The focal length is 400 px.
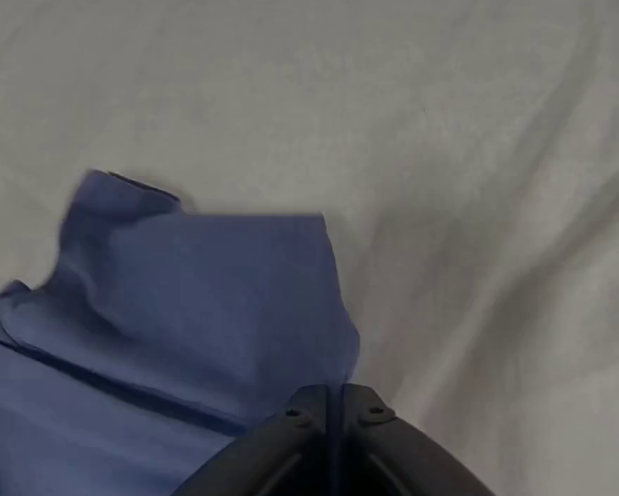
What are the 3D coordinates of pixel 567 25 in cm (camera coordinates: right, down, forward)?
(23.6, -20.2, 27.8)

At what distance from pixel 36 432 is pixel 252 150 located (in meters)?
0.224

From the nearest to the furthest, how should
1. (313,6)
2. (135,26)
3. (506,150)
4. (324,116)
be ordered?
(506,150), (324,116), (313,6), (135,26)

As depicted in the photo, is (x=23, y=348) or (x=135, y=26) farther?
(x=135, y=26)

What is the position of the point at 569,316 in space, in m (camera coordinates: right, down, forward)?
(0.132, 0.037, 0.175)

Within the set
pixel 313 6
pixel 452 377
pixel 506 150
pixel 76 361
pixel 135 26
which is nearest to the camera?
pixel 452 377

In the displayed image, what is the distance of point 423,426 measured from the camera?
0.168 m

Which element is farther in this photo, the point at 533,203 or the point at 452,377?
the point at 533,203

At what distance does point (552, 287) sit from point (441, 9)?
268 mm

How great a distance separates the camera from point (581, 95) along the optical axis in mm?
236

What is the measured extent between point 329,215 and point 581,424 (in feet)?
0.572

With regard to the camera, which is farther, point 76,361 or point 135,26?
point 135,26

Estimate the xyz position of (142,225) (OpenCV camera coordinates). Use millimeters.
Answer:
(-97, -12, 220)

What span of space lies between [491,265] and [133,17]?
17.18 inches

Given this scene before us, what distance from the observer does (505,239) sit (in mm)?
199

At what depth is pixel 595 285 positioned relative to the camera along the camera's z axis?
0.178 m

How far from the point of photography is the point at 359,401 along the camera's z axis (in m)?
0.098

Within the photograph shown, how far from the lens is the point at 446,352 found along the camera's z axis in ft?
0.590

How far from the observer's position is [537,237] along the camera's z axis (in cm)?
19.6

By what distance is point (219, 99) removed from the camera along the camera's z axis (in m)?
0.281

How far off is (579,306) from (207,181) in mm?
228

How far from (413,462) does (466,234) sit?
15.7 centimetres

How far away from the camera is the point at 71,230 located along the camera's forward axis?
0.231 meters
